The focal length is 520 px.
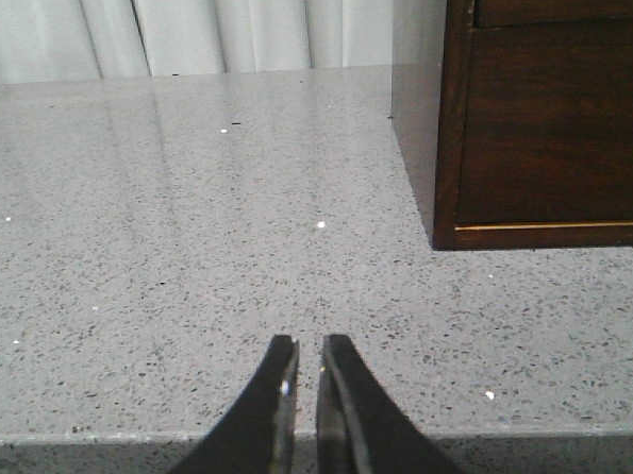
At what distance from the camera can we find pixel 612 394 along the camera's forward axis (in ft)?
0.640

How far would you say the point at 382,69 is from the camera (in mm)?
691

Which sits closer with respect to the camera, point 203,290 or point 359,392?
point 359,392

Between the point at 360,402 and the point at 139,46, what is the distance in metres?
0.732

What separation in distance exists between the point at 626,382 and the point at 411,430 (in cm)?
16.0

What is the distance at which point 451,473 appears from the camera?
0.223ft

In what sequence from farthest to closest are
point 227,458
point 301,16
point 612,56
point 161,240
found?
1. point 301,16
2. point 161,240
3. point 612,56
4. point 227,458

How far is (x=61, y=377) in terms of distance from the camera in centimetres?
22.1

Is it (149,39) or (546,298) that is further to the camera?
(149,39)

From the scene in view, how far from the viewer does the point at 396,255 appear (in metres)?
0.287

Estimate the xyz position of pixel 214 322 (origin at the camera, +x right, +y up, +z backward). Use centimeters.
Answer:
(-4.8, -4.0, -24.6)

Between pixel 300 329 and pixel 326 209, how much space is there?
0.397 feet

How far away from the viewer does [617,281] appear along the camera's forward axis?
254 mm

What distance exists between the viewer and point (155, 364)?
224 millimetres

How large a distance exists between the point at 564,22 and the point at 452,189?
88 mm

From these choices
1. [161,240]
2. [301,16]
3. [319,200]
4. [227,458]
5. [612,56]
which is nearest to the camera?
[227,458]

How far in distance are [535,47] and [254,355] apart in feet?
0.601

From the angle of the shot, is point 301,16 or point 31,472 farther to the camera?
point 301,16

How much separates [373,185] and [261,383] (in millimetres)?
293

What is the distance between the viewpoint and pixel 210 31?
0.696 metres

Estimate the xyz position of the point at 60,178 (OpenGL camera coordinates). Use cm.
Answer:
(-20.7, 4.8, -42.3)

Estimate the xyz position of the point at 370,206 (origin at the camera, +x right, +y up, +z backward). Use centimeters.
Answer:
(3.5, 2.0, -34.1)

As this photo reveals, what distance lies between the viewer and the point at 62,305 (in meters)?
0.267
